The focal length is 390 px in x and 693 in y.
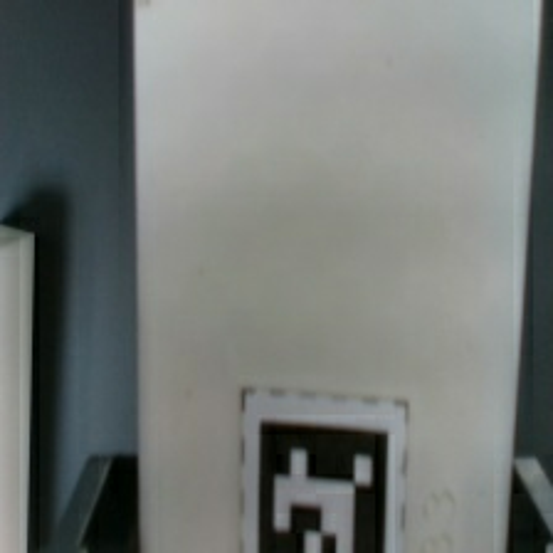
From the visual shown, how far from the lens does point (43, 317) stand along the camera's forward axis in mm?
210

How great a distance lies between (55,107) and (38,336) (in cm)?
7.0

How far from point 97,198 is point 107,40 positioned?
45mm

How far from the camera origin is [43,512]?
0.221m

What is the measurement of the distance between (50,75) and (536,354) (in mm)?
270

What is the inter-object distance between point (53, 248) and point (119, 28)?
0.242ft

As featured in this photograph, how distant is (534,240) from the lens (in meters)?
0.210

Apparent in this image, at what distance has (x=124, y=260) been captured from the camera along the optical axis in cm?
20.9

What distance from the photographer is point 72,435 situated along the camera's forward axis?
0.218 metres

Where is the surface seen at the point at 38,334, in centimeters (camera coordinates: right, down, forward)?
(-13.1, 1.9, 21.1)

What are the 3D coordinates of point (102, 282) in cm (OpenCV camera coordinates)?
(-9.5, 0.3, 21.0)

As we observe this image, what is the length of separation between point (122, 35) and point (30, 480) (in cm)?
14.6

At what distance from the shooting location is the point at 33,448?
21.7cm

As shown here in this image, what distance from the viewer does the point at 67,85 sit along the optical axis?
197 mm

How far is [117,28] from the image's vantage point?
195 millimetres

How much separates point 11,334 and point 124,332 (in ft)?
0.180

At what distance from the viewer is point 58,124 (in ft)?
0.653

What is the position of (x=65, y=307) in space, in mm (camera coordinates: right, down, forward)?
(-116, 11, 211)
